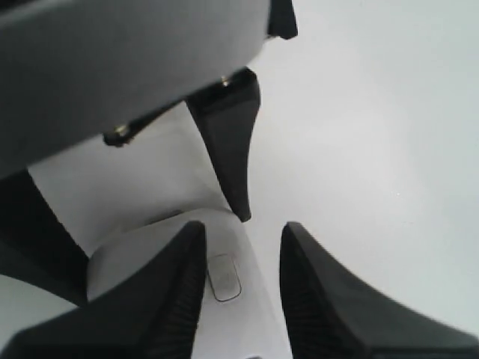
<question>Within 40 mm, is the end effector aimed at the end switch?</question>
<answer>yes</answer>
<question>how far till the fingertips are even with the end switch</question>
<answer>Roughly 29 mm.</answer>
